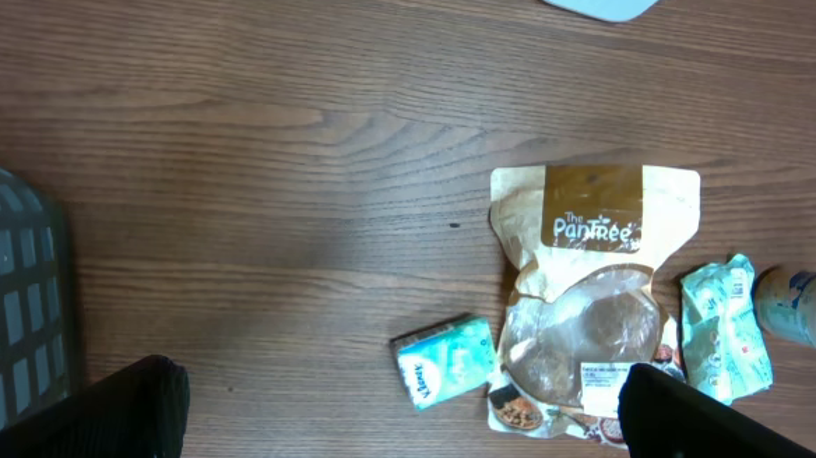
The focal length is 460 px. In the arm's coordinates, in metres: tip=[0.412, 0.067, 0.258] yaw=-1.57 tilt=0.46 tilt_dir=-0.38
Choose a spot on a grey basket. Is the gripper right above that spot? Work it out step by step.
Grey basket: at (16, 363)
Where the gripper would land: (337, 254)
Error right in the picture ≈ -0.169 m
Error up in the picture ≈ -0.046 m
Picture right, in the arm's axes = (cos(yaw), sin(yaw)) = (cos(-1.57), sin(-1.57)) = (0.001, -1.000)
Picture up, in the arm's axes = (-sin(yaw), cos(yaw)) = (1.000, 0.001)
Move = error right * picture right + error up * picture up = -0.169 * (0.001, -1.000) + (-0.046) * (1.000, 0.001) = (-0.046, 0.169) m
Goal = tip + move = (0.412, 0.067) + (-0.046, 0.169) = (0.366, 0.236) m
Distance to move = sqrt((-0.046)^2 + 0.169^2) = 0.175 m
Lined up (within 0.02 m)? 0.175 >= 0.02, so no
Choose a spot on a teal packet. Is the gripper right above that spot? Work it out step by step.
Teal packet: at (445, 355)
Where the gripper would land: (337, 254)
Error right in the picture ≈ 0.081 m
Error up in the picture ≈ -0.076 m
Picture right, in the arm's axes = (cos(yaw), sin(yaw)) = (cos(-1.57), sin(-1.57)) = (0.001, -1.000)
Picture up, in the arm's axes = (-sin(yaw), cos(yaw)) = (1.000, 0.001)
Move = error right * picture right + error up * picture up = 0.081 * (0.001, -1.000) + (-0.076) * (1.000, 0.001) = (-0.076, -0.081) m
Goal = tip + move = (0.412, 0.067) + (-0.076, -0.081) = (0.336, -0.014) m
Distance to move = sqrt((-0.076)^2 + (-0.081)^2) = 0.111 m
Lined up (within 0.02 m)? 0.111 >= 0.02, so no
